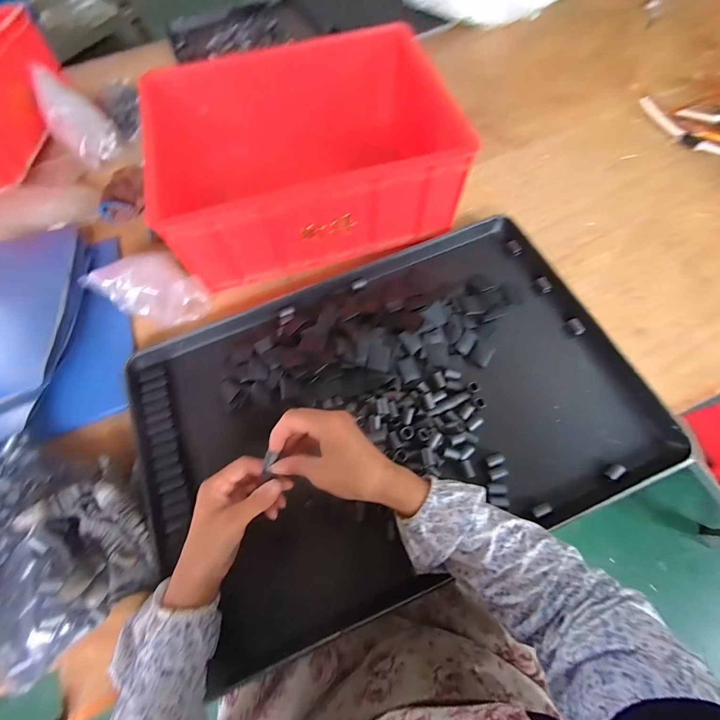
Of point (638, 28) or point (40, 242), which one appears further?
point (638, 28)

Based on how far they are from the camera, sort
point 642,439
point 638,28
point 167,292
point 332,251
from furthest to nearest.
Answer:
point 638,28
point 332,251
point 167,292
point 642,439

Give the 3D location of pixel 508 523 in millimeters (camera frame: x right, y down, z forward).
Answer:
(137, 151, 331)

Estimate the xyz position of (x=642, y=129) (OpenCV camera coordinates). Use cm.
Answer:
(50.4, -41.4, 63.9)

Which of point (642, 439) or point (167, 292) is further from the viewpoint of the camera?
point (167, 292)

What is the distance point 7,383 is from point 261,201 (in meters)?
0.474

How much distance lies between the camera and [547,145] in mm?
623

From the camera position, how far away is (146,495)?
1.332 ft

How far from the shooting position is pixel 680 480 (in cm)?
115.7

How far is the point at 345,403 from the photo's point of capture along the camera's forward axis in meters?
0.450

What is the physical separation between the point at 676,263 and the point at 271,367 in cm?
60.0

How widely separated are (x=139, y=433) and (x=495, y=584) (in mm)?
426

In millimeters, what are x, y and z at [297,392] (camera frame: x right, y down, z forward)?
(-80, 41, 451)

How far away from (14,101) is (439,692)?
106.7cm

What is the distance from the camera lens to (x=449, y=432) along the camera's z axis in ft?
1.382

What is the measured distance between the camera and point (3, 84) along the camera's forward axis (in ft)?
1.929

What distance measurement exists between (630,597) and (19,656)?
1.807ft

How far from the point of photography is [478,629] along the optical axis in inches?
16.57

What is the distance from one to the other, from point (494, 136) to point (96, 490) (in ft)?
2.580

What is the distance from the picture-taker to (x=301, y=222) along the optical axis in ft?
1.535

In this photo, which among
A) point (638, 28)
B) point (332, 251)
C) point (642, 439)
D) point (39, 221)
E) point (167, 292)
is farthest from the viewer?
point (638, 28)

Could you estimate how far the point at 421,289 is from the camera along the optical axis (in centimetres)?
51.5
